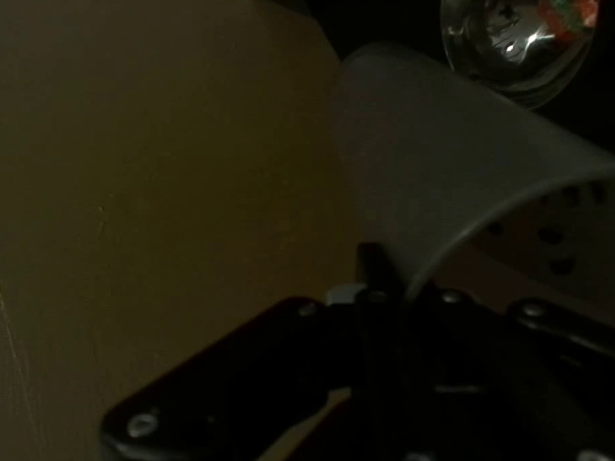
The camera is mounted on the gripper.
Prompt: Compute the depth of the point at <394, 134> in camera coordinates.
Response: Somewhere near 6.9 in.

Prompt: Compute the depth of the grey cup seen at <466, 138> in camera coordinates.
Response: Somewhere near 5.9 in.

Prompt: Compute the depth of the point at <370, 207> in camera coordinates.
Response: Somewhere near 6.8 in.

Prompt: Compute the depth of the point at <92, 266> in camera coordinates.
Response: Somewhere near 17.5 in.

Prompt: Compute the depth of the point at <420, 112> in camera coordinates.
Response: Somewhere near 6.8 in.

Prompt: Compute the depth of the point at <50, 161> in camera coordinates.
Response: Somewhere near 18.5 in.

